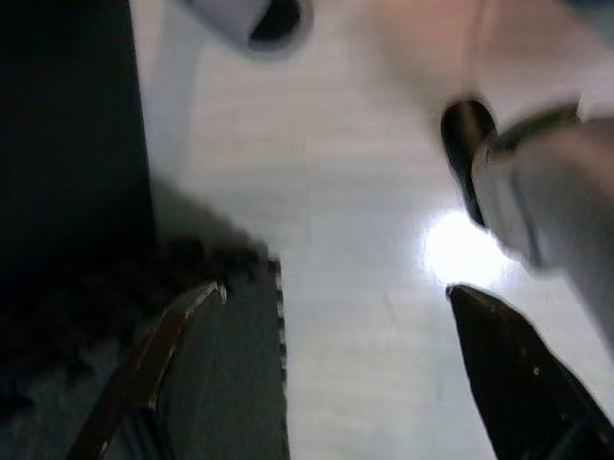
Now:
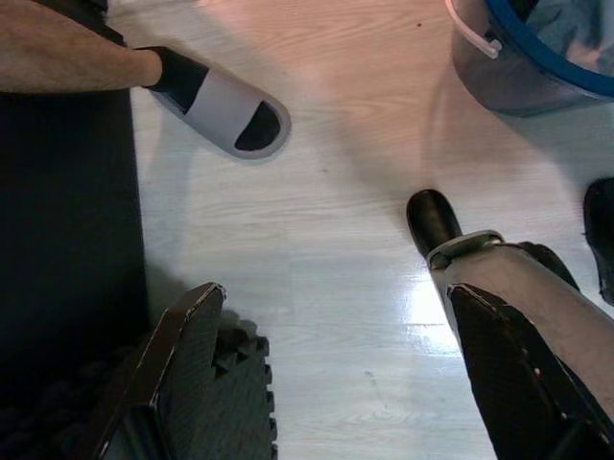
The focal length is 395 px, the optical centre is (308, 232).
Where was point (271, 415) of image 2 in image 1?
[281, 341]
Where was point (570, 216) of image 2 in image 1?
out of view
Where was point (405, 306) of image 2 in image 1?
[429, 230]
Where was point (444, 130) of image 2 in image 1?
[494, 26]
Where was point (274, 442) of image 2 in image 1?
[284, 367]
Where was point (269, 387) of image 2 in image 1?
[280, 313]
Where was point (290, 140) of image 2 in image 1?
[312, 37]
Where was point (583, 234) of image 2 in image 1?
out of view
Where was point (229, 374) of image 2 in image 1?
[240, 294]
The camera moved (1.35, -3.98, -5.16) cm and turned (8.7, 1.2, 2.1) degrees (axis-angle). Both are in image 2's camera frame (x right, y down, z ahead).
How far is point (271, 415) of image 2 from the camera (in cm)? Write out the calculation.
Match in image 1: (281, 341)
Lens distortion: small
Without the rotation = (281, 341) rotated by (-8.7, -1.2, -2.1) degrees = (276, 410)
Disparity in x = 276 - 271 = 5 px, too small to triangulate
Depth ≈ 69.5 cm
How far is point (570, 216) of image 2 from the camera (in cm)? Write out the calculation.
Match in image 1: out of view, so can't triangulate
Depth ≈ 57.0 cm
